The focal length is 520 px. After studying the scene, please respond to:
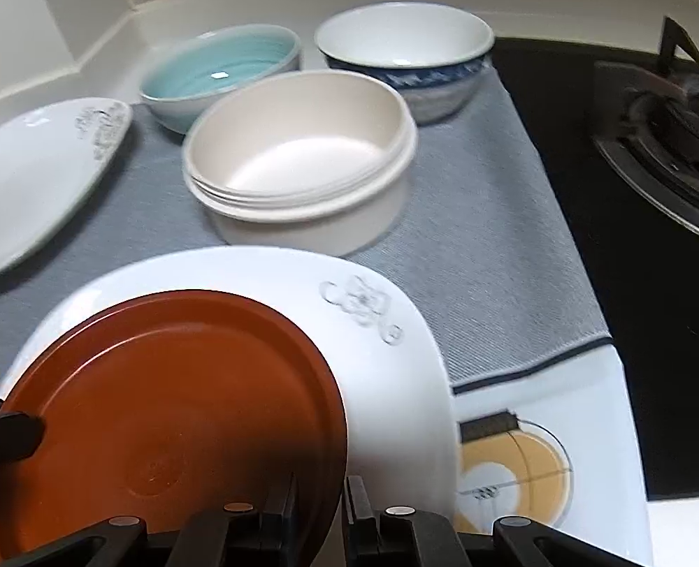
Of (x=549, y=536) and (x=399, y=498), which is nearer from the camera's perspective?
(x=549, y=536)

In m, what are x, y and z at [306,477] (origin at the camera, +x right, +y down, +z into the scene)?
(-0.013, 0.058, 0.148)

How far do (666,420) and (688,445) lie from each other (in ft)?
0.050

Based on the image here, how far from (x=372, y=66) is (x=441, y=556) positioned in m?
0.281

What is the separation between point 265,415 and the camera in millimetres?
167

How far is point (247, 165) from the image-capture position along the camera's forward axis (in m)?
0.321

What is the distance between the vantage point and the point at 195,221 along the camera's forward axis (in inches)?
12.14

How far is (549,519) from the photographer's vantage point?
0.162 m

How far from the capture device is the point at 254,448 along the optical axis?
16.1 centimetres

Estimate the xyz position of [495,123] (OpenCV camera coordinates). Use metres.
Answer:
(0.093, -0.105, 0.315)

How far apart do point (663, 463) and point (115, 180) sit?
1.248 ft

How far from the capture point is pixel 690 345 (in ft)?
0.693

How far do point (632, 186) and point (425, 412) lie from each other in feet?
0.691

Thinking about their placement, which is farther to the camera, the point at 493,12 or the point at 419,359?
the point at 493,12

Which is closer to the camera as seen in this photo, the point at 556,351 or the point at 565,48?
the point at 556,351

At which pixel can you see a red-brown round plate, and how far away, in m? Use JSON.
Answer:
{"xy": [173, 399], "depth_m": 0.177}

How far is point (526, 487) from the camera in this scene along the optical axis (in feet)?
0.564

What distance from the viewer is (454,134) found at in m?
0.331
